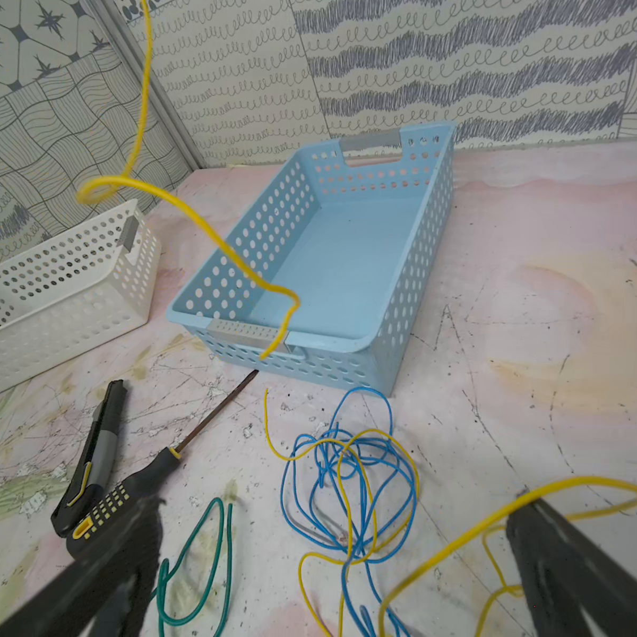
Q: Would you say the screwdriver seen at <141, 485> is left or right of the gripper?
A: I'd say left.
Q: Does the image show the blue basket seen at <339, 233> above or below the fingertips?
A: In the image, the blue basket seen at <339, 233> is above the fingertips.
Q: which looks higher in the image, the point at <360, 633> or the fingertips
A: The fingertips are higher in the image.
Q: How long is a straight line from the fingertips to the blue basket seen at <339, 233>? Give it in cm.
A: About 39.5 centimeters straight-line.
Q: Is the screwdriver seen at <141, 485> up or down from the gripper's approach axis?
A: The gripper should go down.
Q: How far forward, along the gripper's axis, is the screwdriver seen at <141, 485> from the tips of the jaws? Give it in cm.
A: 13.8 centimeters in the pointing direction.
